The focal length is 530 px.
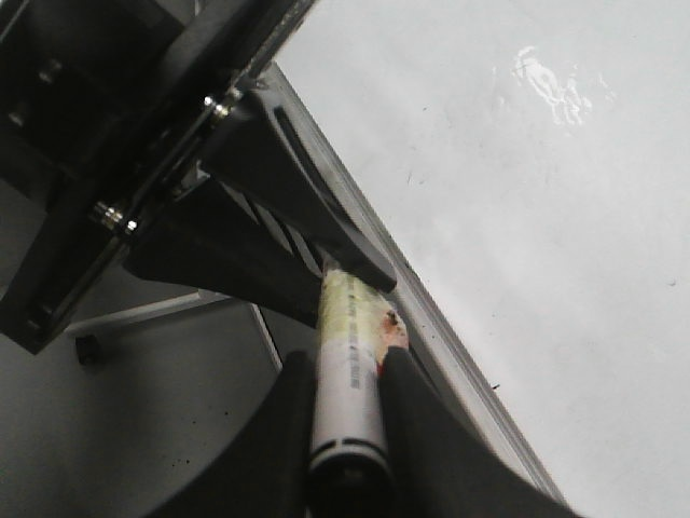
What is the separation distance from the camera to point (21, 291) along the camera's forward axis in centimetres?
15.7

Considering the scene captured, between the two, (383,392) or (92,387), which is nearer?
(383,392)

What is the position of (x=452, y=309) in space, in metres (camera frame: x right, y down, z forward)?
(0.061, 0.036, 0.312)

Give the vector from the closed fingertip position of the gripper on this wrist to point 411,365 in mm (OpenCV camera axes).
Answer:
(12, -9, -13)

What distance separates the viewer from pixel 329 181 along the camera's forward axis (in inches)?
15.31

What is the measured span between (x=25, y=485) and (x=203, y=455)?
325 millimetres

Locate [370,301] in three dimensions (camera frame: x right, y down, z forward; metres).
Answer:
(0.006, 0.015, 0.147)

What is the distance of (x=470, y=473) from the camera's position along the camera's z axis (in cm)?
6.9

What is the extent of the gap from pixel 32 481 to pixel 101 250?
1099 millimetres

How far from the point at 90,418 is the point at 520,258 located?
1095 millimetres

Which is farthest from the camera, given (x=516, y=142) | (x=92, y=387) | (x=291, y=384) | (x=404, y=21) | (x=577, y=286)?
(x=92, y=387)

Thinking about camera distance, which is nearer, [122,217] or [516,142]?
[122,217]

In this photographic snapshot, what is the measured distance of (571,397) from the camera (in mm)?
260

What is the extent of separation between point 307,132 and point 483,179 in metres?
0.162

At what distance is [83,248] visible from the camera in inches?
6.13

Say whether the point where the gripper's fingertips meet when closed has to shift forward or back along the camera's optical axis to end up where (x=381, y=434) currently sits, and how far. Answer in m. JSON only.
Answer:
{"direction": "back", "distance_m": 0.028}

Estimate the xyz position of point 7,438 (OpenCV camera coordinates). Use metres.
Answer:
(-0.678, 0.378, 1.053)

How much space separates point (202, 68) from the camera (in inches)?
5.19

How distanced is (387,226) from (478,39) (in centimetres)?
12.9

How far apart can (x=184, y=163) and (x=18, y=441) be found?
3.832 feet

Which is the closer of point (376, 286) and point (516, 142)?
point (376, 286)

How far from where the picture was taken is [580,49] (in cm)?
28.6

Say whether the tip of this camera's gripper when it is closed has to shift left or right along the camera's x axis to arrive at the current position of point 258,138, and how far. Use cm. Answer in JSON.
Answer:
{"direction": "left", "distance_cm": 2.5}

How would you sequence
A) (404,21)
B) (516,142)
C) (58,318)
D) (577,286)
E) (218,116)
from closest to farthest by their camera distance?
1. (218,116)
2. (58,318)
3. (577,286)
4. (516,142)
5. (404,21)

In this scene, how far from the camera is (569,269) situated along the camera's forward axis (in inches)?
10.68

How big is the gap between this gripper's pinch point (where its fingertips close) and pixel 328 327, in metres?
0.018

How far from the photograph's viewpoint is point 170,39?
13.1 centimetres
